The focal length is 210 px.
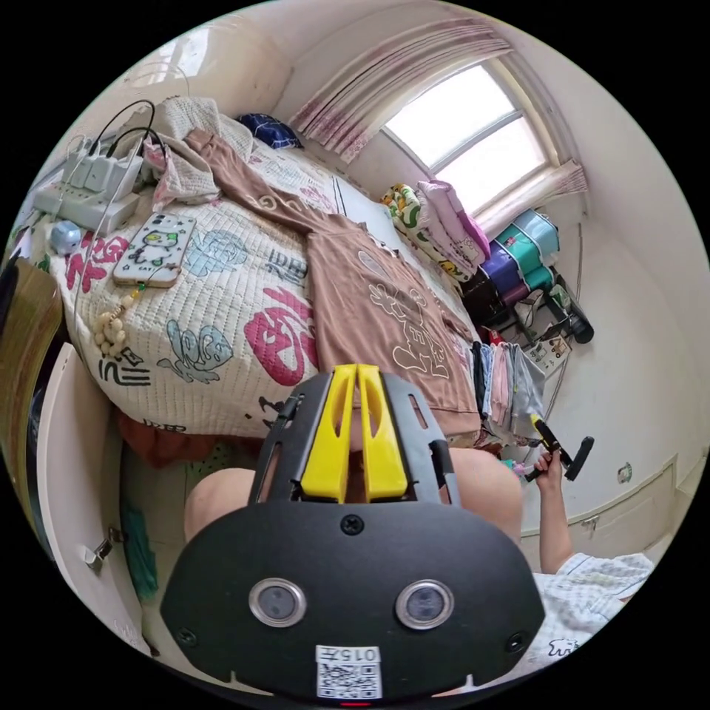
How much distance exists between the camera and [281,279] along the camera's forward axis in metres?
0.44

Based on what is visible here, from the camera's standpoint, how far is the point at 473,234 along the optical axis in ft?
5.30

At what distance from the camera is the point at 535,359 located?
2259mm

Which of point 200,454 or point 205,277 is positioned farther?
point 200,454

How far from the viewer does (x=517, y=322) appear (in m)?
2.62

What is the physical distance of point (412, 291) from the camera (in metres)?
0.90

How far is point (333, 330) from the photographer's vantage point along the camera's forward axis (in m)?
0.42

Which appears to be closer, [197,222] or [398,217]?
[197,222]

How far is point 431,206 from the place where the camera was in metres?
1.46

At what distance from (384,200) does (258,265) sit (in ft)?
6.91

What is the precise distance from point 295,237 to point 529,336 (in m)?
3.16

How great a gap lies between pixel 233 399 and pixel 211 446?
0.20m

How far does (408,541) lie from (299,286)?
1.693 ft

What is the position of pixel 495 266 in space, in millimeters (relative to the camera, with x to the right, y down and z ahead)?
(1767, -1228, 2162)

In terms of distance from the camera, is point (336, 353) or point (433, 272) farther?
point (433, 272)

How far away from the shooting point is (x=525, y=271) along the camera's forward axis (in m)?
2.08

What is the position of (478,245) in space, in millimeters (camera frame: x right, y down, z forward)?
(1212, -1185, 1703)

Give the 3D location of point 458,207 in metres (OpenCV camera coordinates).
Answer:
(0.898, -1.383, 1.422)

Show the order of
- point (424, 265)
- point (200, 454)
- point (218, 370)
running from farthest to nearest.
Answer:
point (424, 265) → point (200, 454) → point (218, 370)

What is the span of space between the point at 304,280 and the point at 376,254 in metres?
0.47

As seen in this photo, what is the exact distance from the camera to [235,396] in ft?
0.98

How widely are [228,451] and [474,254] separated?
244.7cm

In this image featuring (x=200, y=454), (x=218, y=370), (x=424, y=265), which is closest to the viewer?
(x=218, y=370)
